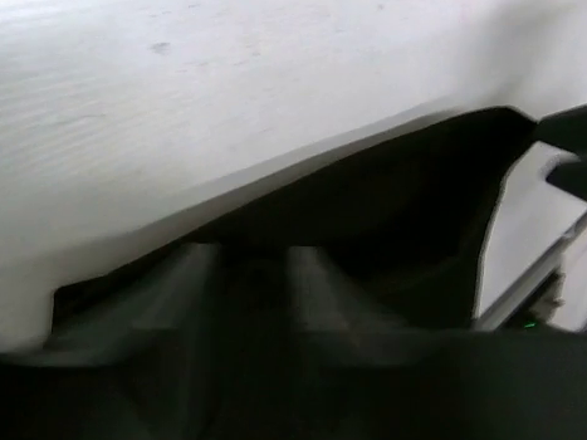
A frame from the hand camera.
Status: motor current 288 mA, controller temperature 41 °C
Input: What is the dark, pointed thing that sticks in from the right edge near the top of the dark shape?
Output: Probably a gripper finger
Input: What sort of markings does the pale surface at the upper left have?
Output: It has faint streaks and a small grey mark.
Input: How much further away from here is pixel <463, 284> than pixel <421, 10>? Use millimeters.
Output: Approx. 100 mm.
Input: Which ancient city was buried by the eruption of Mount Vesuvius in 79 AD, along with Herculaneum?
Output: Pompeii was buried by that eruption.
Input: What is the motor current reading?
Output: 288 mA
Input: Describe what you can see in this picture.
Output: A blurry close-up shows a large, dark, thin-edged shape against a pale, faintly streaked surface, with dark gripper parts at the right and bottom edges.
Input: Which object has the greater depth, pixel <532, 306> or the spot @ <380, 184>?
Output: Pixel <532, 306>.
